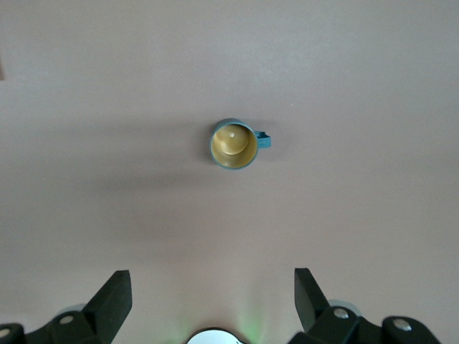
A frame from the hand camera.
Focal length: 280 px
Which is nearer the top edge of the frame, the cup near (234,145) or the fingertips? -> the cup near (234,145)
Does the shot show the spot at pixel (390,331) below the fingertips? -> yes
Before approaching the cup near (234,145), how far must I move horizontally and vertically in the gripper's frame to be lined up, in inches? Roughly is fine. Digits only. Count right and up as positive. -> (1, 3)
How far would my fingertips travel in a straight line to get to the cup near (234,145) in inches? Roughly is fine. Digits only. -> 16
